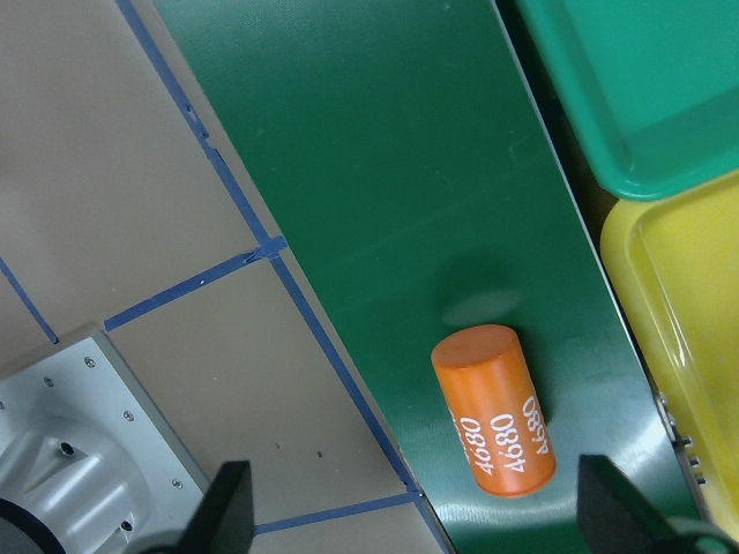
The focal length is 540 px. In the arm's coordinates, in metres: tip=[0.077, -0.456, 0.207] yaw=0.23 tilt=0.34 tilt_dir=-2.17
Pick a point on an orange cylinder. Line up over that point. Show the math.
Orange cylinder: at (478, 362)
Going straight down, the gripper lands at: (460, 297)
Offset right in the image ≈ 0.013 m
Offset up in the image ≈ -0.019 m
Image right, in the arm's axes = (cos(yaw), sin(yaw)) = (cos(0.23), sin(0.23)) = (0.974, 0.228)
Image up, in the arm's axes = (-sin(yaw), cos(yaw)) = (-0.228, 0.974)
Move = offset right · image right + offset up · image up = 0.013 · (0.974, 0.228) + (-0.019) · (-0.228, 0.974) = (0.017, -0.016) m
Target = tip + move = (0.077, -0.456) + (0.017, -0.016) = (0.094, -0.472) m
Length of the move = √(0.017² + (-0.016)²) = 0.023 m
Lined up before moving (within 0.02 m)? 0.023 ≥ 0.02, so no
